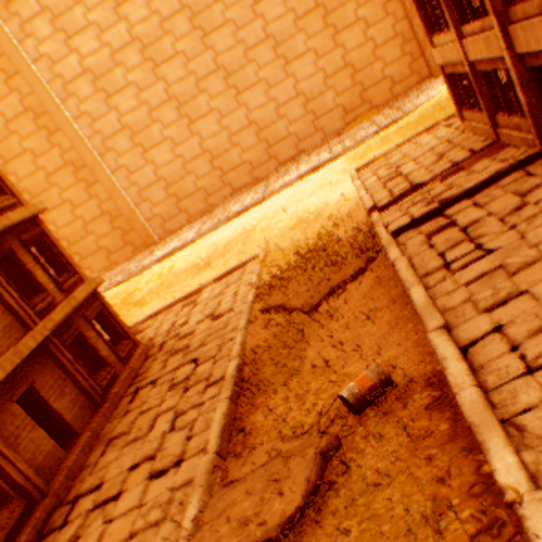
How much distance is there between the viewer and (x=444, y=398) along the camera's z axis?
28.7 feet

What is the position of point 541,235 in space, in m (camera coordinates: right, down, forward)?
(5.68, -0.74, 11.89)

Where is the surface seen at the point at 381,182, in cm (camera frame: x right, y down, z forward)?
(497, -367, 2625)

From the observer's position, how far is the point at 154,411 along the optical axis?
17.5m

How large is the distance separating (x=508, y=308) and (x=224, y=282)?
63.2 ft

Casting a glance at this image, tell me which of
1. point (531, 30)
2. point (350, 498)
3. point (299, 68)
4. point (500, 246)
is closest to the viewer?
point (350, 498)

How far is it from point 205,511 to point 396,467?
400cm

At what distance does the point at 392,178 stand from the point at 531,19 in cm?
1138

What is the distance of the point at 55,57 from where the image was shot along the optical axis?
46.4m

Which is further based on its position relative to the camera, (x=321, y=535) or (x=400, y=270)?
(x=400, y=270)

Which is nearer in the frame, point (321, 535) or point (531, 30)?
point (321, 535)

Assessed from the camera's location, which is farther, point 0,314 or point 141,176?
point 141,176

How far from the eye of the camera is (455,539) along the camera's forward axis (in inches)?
221

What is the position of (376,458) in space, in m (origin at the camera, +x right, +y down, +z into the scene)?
(1.54, 2.77, 8.17)

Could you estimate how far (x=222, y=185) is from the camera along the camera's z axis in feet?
157

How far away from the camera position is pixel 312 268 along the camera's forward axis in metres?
20.5

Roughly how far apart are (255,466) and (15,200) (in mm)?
16063

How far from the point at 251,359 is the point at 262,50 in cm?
3342

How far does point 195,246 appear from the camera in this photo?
1458 inches

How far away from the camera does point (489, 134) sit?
73.3ft

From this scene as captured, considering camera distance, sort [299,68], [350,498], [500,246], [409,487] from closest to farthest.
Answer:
[409,487] < [350,498] < [500,246] < [299,68]

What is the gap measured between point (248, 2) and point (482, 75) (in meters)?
27.5

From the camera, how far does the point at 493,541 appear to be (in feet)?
17.5
